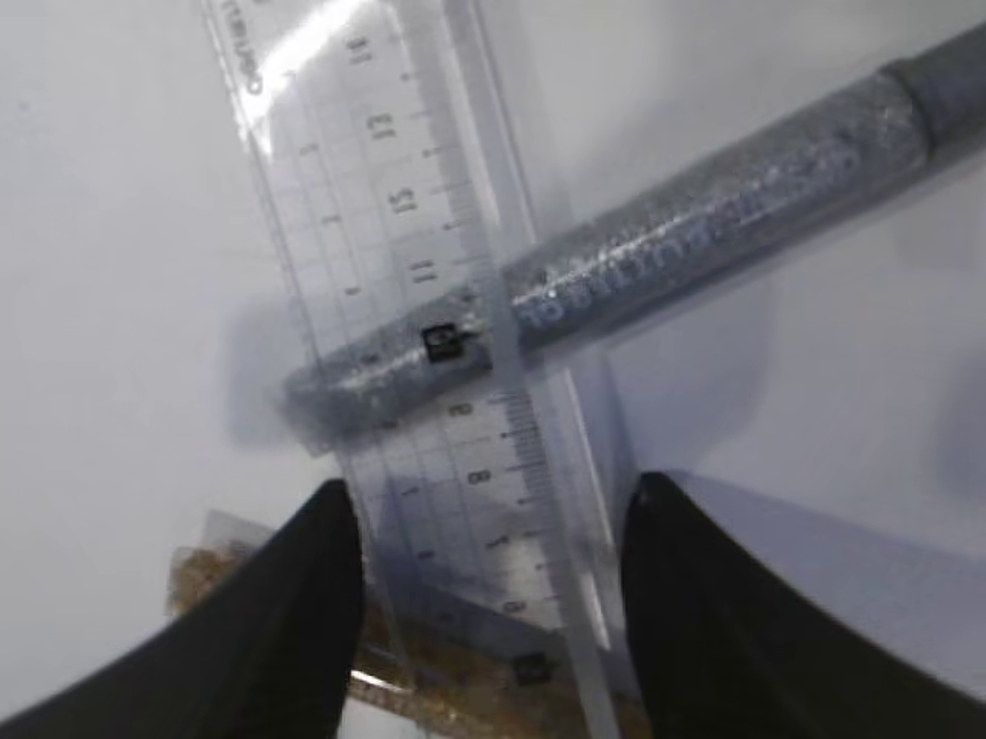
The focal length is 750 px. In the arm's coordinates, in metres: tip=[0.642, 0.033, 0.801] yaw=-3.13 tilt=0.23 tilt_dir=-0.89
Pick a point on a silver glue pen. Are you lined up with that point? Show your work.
Silver glue pen: at (694, 216)
Spot straight below the gripper: (489, 499)
Offset right in the image ~ 0.029 m
Offset up in the image ~ 0.047 m
Image right, in the arm's axes = (cos(yaw), sin(yaw)) = (cos(-3.13), sin(-3.13)) = (-1.000, -0.012)
Image up, in the arm's axes = (-sin(yaw), cos(yaw)) = (0.012, -1.000)
Move = offset right * image right + offset up * image up = 0.029 * (-1.000, -0.012) + 0.047 * (0.012, -1.000) = (-0.028, -0.047) m
Target = tip + move = (0.642, 0.033) + (-0.028, -0.047) = (0.614, -0.014) m
Distance to move = sqrt((-0.028)**2 + (-0.047)**2) = 0.055 m
Lined up (within 0.02 m)? 0.055 >= 0.02, so no
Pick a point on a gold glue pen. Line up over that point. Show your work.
Gold glue pen: at (387, 664)
Spot straight below the gripper: (489, 499)
Offset right in the image ~ -0.015 m
Offset up in the image ~ -0.024 m
Image right, in the arm's axes = (cos(yaw), sin(yaw)) = (cos(-3.13), sin(-3.13)) = (-1.000, -0.012)
Image up, in the arm's axes = (-sin(yaw), cos(yaw)) = (0.012, -1.000)
Move = offset right * image right + offset up * image up = -0.015 * (-1.000, -0.012) + (-0.024) * (0.012, -1.000) = (0.015, 0.024) m
Target = tip + move = (0.642, 0.033) + (0.015, 0.024) = (0.657, 0.057) m
Distance to move = sqrt(0.015**2 + 0.024**2) = 0.028 m
Lined up to begin with (within 0.02 m)? 0.028 >= 0.02, so no
